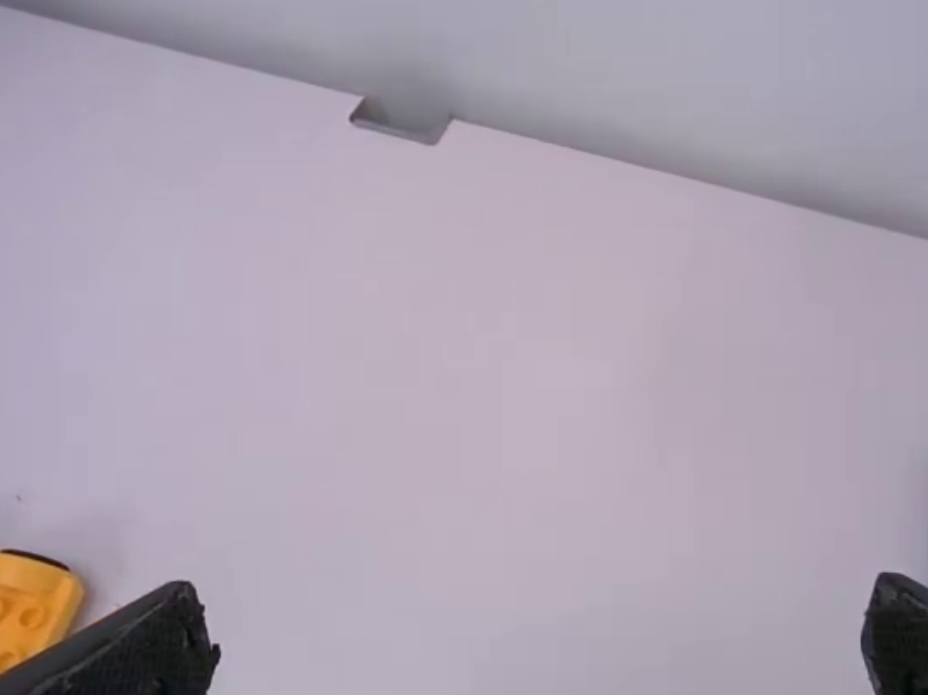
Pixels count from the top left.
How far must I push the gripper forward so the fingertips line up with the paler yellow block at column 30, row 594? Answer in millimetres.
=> 122 millimetres.
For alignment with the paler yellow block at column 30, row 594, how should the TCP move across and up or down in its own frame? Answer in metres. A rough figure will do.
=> Left: 0.19 metres, down: 0.12 metres.
